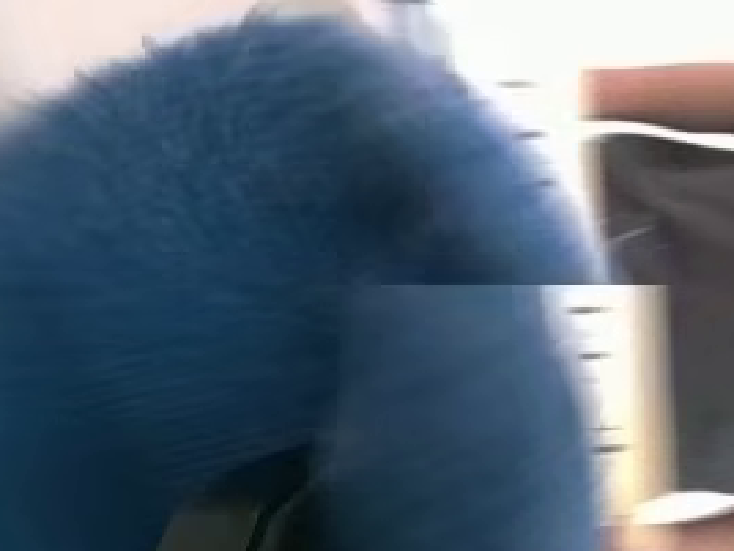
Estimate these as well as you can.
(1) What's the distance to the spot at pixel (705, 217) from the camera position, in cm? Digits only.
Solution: 94.9
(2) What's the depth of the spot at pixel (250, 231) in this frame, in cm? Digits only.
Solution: 9.4
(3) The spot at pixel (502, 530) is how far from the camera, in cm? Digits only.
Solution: 8.1
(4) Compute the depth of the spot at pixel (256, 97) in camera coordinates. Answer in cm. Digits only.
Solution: 9.5
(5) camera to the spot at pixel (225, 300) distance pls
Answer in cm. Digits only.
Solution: 9.5
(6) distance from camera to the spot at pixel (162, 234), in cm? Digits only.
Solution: 9.7
